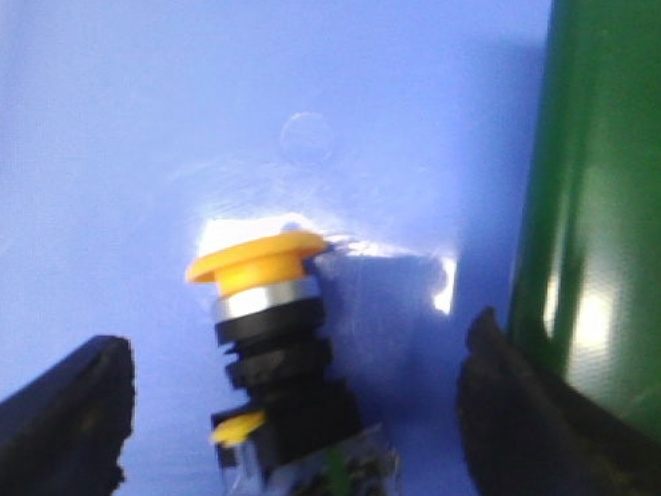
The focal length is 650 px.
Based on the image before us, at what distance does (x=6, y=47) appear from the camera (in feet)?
0.652

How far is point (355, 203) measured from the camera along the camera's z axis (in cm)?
18.4

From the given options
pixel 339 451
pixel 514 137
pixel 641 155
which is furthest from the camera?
pixel 514 137

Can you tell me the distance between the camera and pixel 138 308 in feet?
0.627

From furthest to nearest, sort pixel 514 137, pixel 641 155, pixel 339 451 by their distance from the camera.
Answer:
pixel 514 137
pixel 339 451
pixel 641 155

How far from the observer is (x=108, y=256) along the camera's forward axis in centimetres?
19.2

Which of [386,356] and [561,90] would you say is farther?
[386,356]

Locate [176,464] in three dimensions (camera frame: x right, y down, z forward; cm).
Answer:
(-4.4, 6.1, 18.7)

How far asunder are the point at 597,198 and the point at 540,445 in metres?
0.048

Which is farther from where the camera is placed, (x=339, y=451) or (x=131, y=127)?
(x=131, y=127)

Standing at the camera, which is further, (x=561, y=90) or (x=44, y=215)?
(x=44, y=215)

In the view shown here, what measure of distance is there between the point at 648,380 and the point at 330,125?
10.6 centimetres

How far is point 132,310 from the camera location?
0.191 metres

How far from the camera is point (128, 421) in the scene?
115 millimetres

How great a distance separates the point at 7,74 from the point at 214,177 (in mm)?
74

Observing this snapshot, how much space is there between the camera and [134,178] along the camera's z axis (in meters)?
0.193

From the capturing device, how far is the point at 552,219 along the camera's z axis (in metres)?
0.121

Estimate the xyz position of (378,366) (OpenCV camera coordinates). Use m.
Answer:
(0.013, 0.032, 0.180)

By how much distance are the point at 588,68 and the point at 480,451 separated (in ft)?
0.230

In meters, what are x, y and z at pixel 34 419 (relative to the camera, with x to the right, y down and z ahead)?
(-0.038, 0.022, 0.084)

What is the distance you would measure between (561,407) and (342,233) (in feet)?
0.329

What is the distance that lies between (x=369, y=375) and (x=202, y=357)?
4.8 centimetres

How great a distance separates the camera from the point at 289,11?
0.191m
